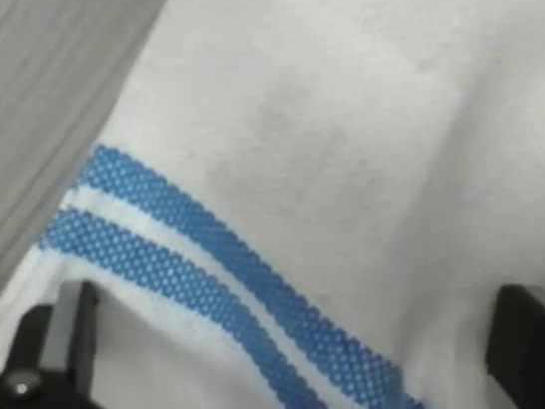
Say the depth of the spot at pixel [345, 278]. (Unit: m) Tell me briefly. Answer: Looks like 0.165 meters.
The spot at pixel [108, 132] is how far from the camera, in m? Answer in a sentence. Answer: The camera is 0.154 meters from the spot at pixel [108, 132].
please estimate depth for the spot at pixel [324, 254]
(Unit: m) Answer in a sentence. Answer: It's roughly 0.163 meters from the lens.
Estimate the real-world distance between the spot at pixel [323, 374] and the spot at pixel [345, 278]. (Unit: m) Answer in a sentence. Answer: It's about 0.023 meters.
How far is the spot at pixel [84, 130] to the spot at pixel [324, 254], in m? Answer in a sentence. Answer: It comes to 0.060 meters.
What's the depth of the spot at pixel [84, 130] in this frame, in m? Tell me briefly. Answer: Depth: 0.160 meters.
